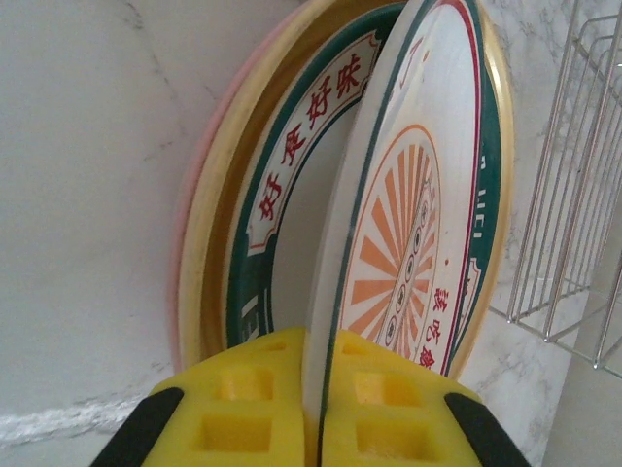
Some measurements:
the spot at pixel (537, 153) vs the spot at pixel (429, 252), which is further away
The spot at pixel (537, 153)

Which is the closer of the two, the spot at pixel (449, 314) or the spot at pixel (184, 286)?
The spot at pixel (184, 286)

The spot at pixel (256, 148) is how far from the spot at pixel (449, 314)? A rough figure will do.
Approximately 0.15 m

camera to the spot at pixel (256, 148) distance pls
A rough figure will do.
Approximately 0.10 m

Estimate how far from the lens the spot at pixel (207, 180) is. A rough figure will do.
Approximately 0.08 m

